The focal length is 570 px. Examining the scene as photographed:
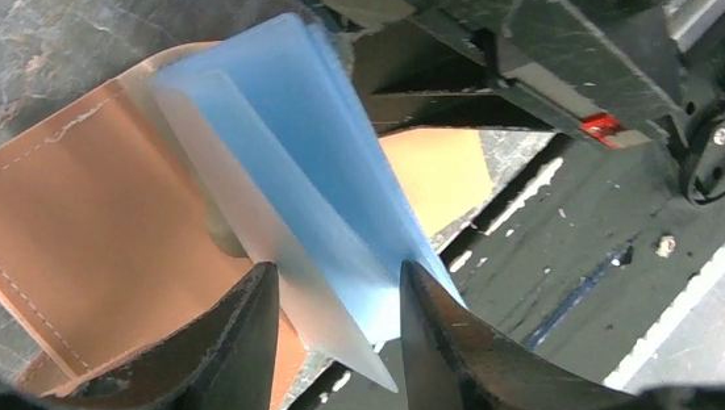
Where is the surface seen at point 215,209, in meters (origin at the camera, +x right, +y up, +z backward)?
(-0.042, -0.001, -0.159)

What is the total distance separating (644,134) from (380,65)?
0.203 ft

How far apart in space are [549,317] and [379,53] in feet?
0.554

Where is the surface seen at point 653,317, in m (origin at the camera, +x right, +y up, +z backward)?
(0.144, -0.056, -0.286)

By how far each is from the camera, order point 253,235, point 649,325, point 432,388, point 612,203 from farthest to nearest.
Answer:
point 649,325, point 612,203, point 253,235, point 432,388

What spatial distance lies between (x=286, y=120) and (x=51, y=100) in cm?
8.0

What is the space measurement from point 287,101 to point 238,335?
0.052m

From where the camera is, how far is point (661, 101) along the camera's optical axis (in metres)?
0.102

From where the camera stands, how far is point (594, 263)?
0.262m

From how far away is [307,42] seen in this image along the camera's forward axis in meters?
0.117

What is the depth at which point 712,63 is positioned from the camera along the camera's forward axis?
25.6cm

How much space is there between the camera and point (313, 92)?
121mm

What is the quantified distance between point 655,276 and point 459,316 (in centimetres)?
21.5

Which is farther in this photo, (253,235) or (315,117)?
(253,235)

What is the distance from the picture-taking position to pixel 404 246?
0.459 feet

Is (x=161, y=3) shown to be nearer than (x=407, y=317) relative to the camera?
No

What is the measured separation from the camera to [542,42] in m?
0.083

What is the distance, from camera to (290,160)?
126 millimetres

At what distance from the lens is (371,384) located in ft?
0.742

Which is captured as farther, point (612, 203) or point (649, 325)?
point (649, 325)

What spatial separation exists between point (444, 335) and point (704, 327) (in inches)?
10.86

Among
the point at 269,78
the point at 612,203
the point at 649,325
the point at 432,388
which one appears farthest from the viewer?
the point at 649,325

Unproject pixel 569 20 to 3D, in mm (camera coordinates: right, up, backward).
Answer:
(28, 25, -77)
